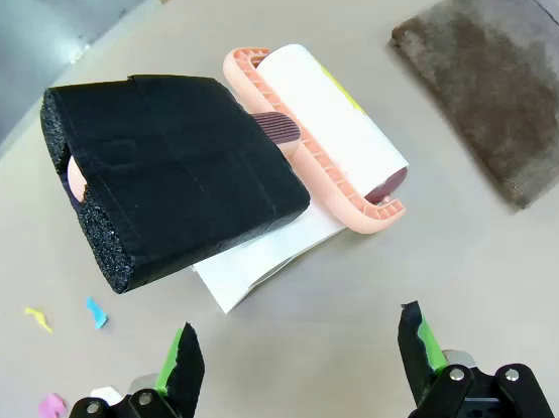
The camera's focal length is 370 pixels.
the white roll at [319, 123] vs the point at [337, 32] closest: The white roll at [319, 123]
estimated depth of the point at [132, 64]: 290 mm
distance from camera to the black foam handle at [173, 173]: 119 mm
